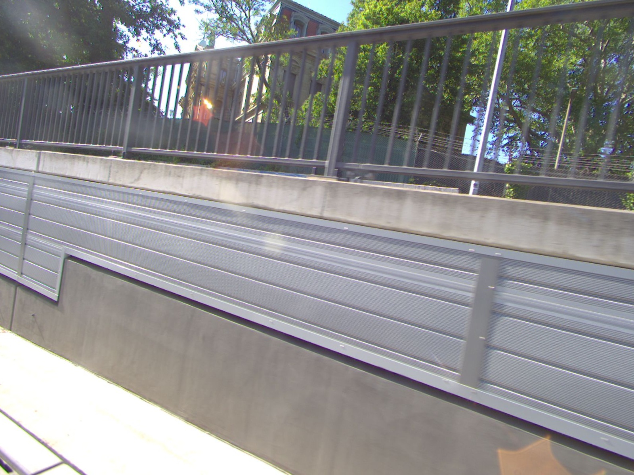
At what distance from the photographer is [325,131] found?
9.40 feet

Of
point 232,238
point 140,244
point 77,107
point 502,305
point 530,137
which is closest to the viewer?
point 502,305

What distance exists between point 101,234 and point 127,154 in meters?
0.82

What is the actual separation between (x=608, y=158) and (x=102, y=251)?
3925 mm

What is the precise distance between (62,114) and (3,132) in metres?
1.56

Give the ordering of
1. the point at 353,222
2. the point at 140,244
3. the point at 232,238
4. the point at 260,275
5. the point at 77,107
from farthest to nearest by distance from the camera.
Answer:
the point at 77,107 → the point at 140,244 → the point at 232,238 → the point at 260,275 → the point at 353,222

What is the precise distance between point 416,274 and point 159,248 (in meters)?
2.18

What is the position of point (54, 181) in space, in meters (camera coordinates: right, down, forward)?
(-2.85, -0.59, 4.27)

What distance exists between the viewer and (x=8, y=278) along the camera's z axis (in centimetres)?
468

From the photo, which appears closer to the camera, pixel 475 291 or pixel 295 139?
pixel 475 291

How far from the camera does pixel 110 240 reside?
12.0 ft

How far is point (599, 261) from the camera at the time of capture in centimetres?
179

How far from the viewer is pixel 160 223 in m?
3.31

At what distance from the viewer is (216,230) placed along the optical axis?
297cm

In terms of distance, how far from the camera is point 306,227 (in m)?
2.54

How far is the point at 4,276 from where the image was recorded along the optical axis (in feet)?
15.6

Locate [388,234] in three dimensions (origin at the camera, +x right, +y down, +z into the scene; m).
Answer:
(0.43, -0.02, 2.36)

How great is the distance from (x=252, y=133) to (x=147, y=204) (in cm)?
114

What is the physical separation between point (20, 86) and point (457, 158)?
5931 millimetres

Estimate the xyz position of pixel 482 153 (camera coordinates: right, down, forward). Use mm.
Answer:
(879, -430, 2082)

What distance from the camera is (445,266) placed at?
2077 mm

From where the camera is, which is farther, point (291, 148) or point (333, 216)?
point (291, 148)

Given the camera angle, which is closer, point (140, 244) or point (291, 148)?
point (291, 148)
